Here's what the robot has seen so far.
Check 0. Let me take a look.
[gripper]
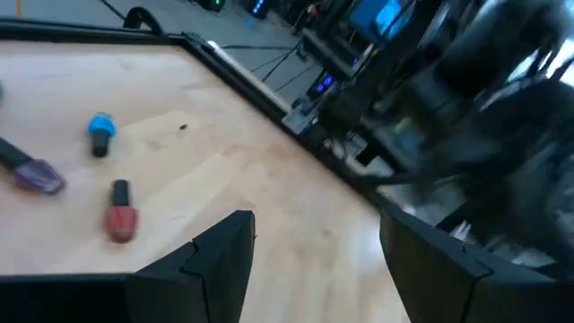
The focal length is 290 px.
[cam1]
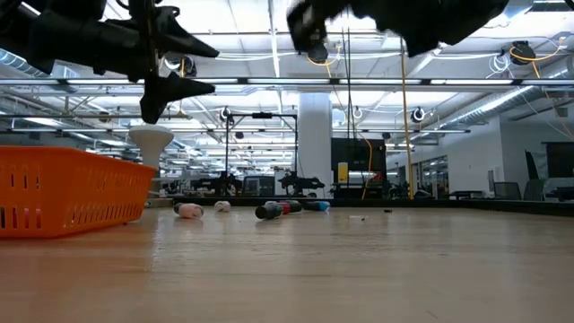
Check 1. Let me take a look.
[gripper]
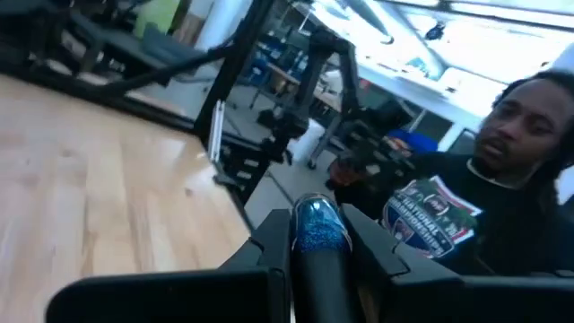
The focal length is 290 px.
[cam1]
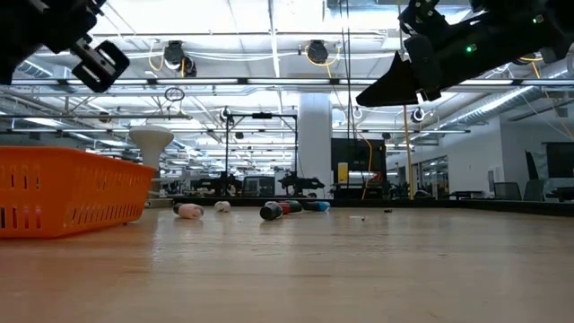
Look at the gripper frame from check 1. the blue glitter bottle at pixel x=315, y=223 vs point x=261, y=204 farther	point x=261, y=204
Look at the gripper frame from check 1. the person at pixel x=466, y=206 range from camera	66.6cm
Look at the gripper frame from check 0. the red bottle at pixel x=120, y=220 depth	24.7cm
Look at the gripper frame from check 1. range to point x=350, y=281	7.5cm
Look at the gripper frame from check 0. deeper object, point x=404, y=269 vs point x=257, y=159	point x=257, y=159
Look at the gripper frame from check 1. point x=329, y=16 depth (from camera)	432.7cm
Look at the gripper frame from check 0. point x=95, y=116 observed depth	31.2cm
